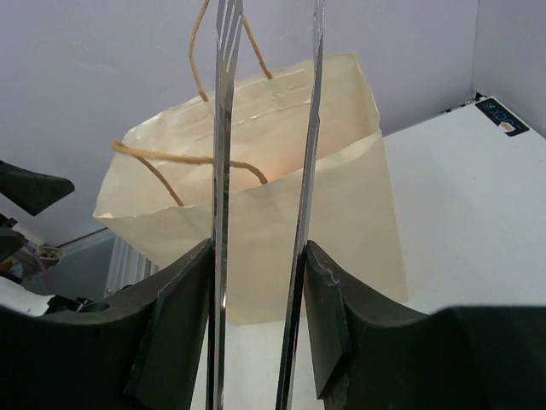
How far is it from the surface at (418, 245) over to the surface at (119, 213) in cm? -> 41
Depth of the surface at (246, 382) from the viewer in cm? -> 47
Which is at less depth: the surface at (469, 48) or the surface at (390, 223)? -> surface at (390, 223)
